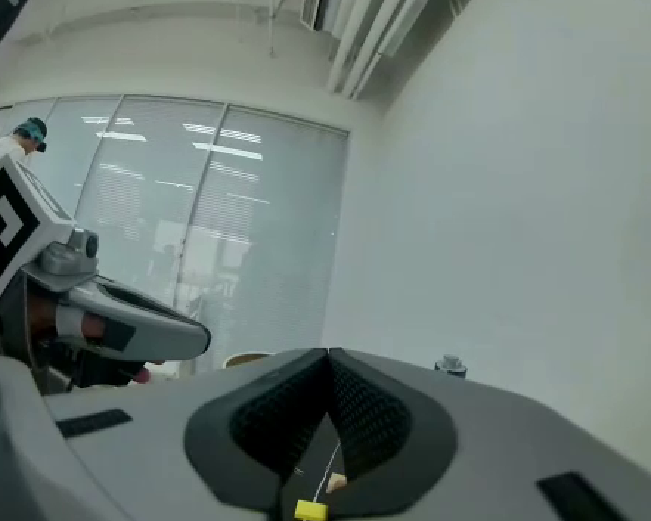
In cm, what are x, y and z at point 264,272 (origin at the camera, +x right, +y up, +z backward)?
(-43.5, -8.8, -158.2)

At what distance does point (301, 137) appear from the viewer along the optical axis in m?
1.661

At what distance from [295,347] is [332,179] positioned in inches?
52.23

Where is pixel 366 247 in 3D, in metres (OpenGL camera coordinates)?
(0.311, 0.098, -1.658)

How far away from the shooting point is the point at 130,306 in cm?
12.0

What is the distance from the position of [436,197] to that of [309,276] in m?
1.030

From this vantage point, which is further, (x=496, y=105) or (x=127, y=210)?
(x=127, y=210)

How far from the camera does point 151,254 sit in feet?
4.623

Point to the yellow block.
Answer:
[309,511]

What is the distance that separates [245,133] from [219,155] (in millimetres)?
281

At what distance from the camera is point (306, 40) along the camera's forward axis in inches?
64.36

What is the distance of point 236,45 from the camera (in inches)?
58.95

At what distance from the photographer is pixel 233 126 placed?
5.084ft

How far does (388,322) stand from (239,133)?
1.741 meters

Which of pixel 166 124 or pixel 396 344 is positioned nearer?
pixel 396 344

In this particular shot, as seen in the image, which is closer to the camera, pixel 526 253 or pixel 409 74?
pixel 526 253

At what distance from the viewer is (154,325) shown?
0.121m

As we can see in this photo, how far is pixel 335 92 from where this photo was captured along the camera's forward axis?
1687mm
